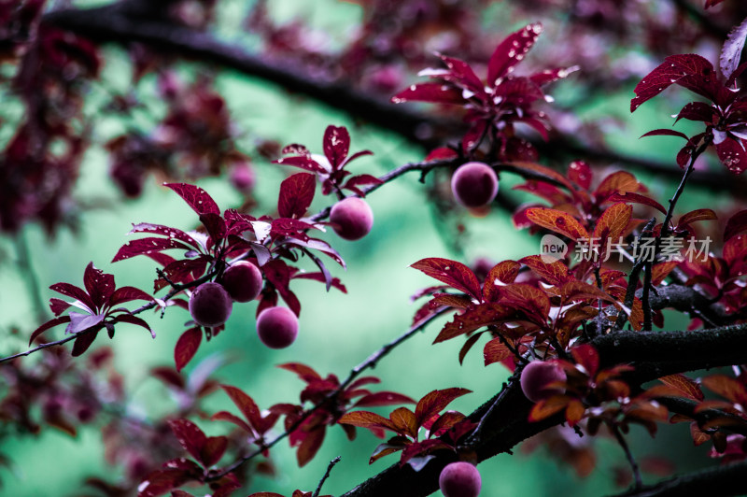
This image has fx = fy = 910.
For the red leaf at (474,320) versus the point at (500,66), closer to the camera is the red leaf at (474,320).
The camera depth at the ripening red plum at (541,379) is 51 centimetres.
The point at (605,347) has a depth from the camera of 52 centimetres.
Comparing how far the point at (743,157) and the point at (589,209) are from the camera, the nearer is the point at (743,157).
From the red leaf at (474,320) to the point at (605,347) it is 8 centimetres.
